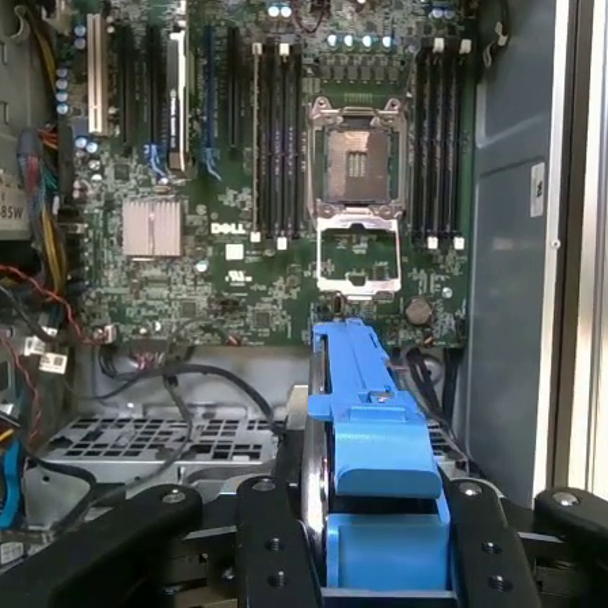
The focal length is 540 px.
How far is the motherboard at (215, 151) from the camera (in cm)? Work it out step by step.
True size ≈ 31.6 cm
Opposite edges: (61, 151), (470, 151)
Apparent size = 470 - 61 = 409 px
Distance = focal length · true size / apparent size = 540 · 31.6 / 409 = 41.7 cm
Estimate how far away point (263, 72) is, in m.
0.412
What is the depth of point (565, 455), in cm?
29.2
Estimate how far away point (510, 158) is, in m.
0.359
